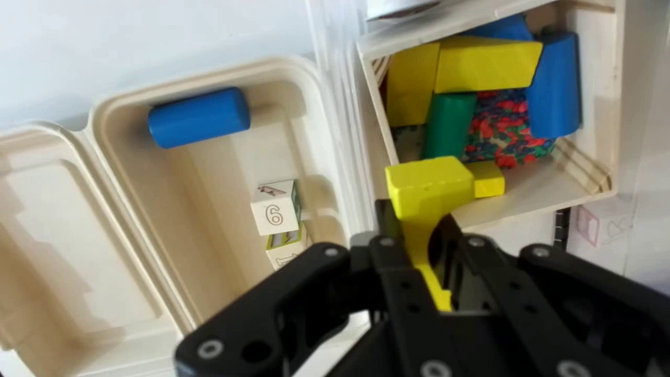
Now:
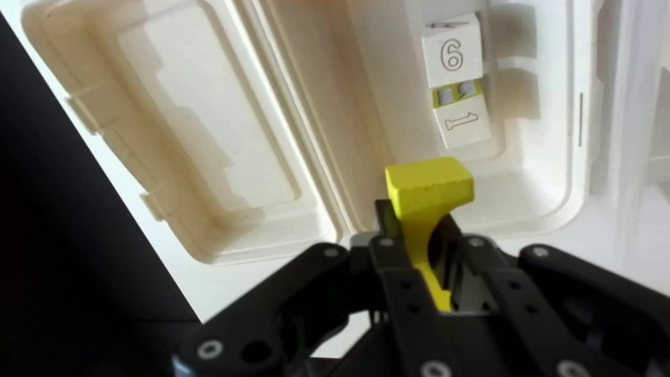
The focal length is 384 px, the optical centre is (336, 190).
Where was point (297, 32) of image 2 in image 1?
[149, 193]
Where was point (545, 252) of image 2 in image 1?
on the gripper
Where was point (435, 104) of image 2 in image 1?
[268, 247]
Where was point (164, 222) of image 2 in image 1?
[13, 351]
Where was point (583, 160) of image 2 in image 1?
hidden
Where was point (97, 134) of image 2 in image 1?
out of view
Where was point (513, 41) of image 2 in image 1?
[325, 199]
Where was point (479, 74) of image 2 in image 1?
[295, 227]
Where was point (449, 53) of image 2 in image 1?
[271, 214]
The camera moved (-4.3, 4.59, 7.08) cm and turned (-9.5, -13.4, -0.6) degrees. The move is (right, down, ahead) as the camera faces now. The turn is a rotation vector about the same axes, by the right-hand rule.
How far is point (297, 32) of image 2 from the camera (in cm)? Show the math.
Match in image 1: (149, 193)
Lens distortion: small
With the camera's turn undone = (149, 193) rotated by (9.5, 13.4, 0.6) degrees = (249, 129)
Parallax in y = 129 − 32 = 97 px
Pixels from centre = 129 − 190 = -61 px
Depth = (focal length × move down − pixels from centre × move ahead) / parallax = (384 × 4.59 − (-61) × 7.08) / 97 = (1762.56 − (-431.88)) / 97 = 2194.44 / 97 = 22.6 cm
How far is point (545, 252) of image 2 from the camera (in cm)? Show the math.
Match in image 1: it moves with the camera, so can't triangulate
Estimated depth ≈ 11.9 cm
